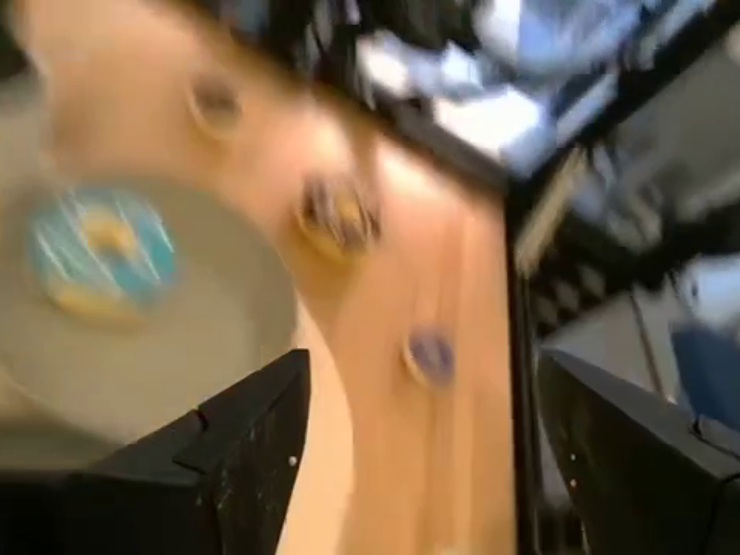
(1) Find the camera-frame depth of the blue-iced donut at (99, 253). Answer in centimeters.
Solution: 30.8 centimeters
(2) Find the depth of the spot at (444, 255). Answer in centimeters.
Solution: 56.3 centimeters
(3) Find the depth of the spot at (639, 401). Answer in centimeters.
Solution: 7.7 centimeters
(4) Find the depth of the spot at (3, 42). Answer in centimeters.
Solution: 28.2 centimeters
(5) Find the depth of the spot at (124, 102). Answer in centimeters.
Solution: 41.0 centimeters
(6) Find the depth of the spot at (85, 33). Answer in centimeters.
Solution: 42.7 centimeters
